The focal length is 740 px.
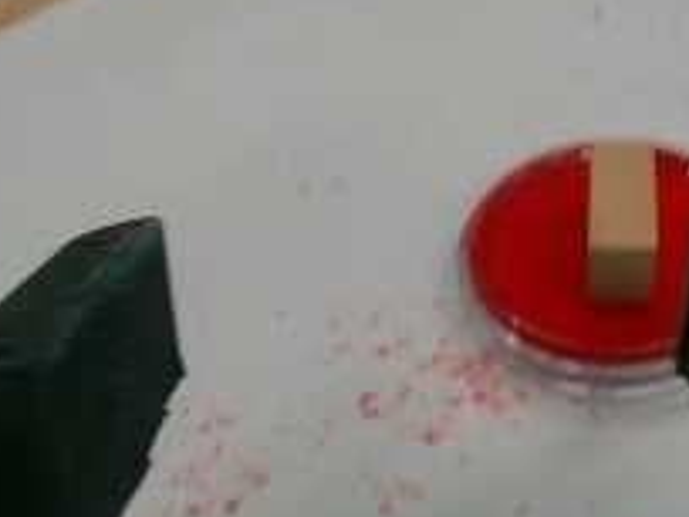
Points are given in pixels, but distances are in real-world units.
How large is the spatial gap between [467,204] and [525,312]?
0.161 feet

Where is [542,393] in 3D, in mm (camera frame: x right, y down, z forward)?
(48, 33, 172)

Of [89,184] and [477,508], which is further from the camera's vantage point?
[89,184]

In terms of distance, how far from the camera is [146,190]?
0.859ft

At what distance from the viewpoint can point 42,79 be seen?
0.33 meters

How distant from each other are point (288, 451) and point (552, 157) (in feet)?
0.35

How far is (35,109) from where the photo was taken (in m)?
0.31

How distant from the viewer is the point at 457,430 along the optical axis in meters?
0.17

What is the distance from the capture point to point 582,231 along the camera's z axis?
184 millimetres

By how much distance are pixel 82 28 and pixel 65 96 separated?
49 mm

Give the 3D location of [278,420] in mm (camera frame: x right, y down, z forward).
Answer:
(-17, 42, 188)

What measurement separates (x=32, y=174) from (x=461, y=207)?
16.8 centimetres

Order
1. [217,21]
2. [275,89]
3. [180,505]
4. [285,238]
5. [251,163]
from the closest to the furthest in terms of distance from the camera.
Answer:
[180,505]
[285,238]
[251,163]
[275,89]
[217,21]

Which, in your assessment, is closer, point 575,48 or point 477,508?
point 477,508

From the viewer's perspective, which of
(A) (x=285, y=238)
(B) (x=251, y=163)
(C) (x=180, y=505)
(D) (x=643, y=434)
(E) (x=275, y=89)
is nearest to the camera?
(D) (x=643, y=434)

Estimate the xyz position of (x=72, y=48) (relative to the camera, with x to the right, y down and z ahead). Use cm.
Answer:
(-11.9, -9.2, 33.8)

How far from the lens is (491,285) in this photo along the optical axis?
0.18 m

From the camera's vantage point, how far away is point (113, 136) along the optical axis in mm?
288

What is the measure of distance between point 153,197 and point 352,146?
7.1 centimetres

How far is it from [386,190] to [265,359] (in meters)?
0.07

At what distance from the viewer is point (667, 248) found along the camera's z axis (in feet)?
0.58

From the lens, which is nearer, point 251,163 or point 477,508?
point 477,508

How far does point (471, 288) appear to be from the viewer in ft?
0.65
